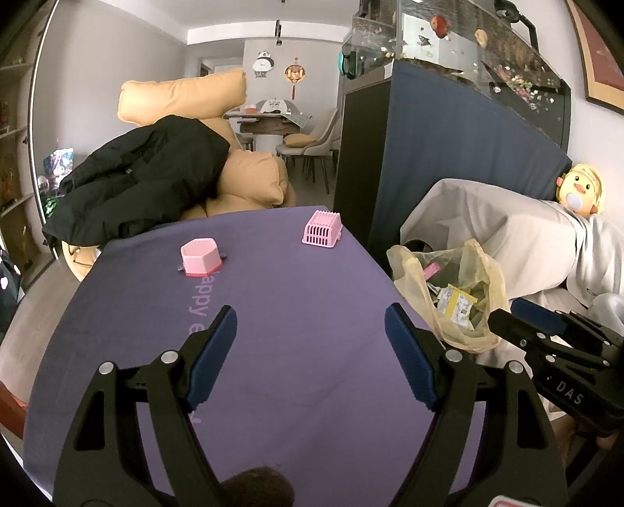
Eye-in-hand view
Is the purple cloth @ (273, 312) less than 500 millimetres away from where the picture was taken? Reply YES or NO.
YES
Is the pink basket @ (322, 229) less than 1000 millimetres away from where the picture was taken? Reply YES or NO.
YES
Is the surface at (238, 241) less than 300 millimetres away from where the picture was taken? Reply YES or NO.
NO
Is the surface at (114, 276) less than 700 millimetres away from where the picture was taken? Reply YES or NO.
YES
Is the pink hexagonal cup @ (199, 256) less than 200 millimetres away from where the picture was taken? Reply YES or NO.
NO
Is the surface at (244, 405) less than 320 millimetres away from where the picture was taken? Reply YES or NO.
YES
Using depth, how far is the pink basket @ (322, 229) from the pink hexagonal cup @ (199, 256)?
208 millimetres
